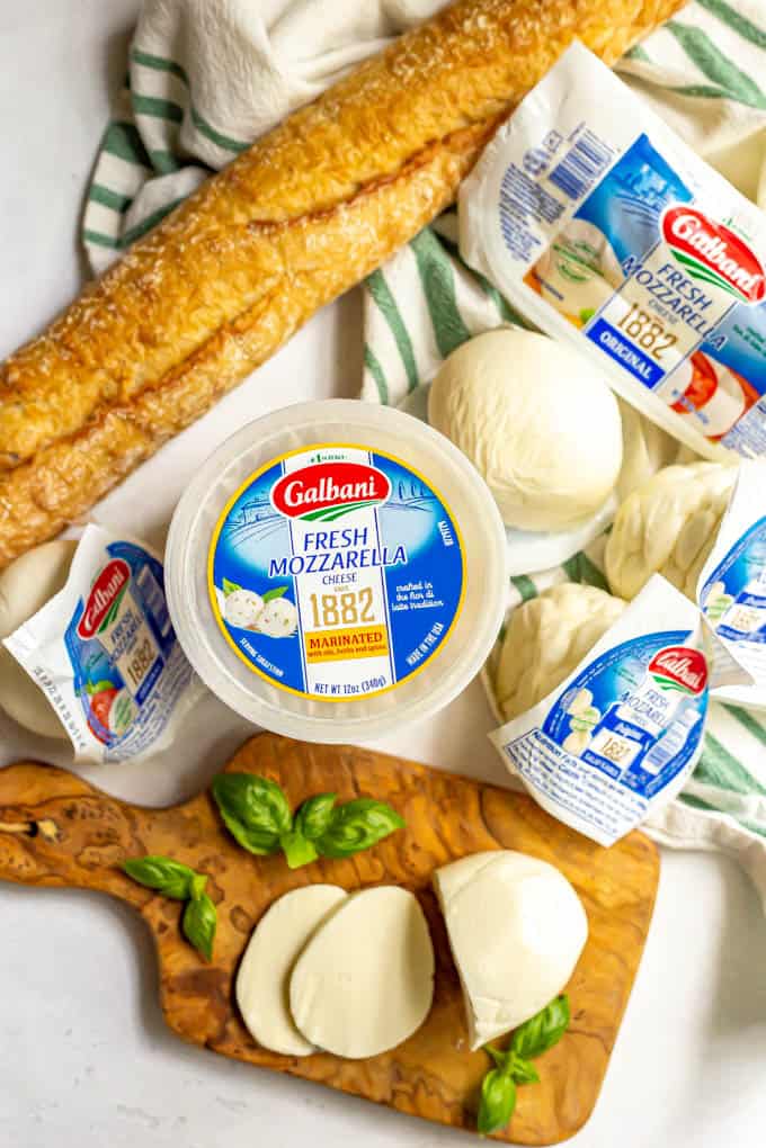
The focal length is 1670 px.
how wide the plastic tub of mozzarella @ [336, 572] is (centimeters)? Probably around 11.4 cm.
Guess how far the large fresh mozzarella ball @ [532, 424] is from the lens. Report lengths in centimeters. 59.1 cm, roughly.
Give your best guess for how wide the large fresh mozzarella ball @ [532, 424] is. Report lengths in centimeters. About 7.5 cm, judging by the image.
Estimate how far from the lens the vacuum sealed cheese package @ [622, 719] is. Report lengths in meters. I'd estimate 0.588 m.
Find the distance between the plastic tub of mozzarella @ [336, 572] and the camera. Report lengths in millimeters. The plastic tub of mozzarella @ [336, 572] sits about 550 mm away.
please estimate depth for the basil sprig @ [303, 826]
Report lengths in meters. Approximately 0.602 m.
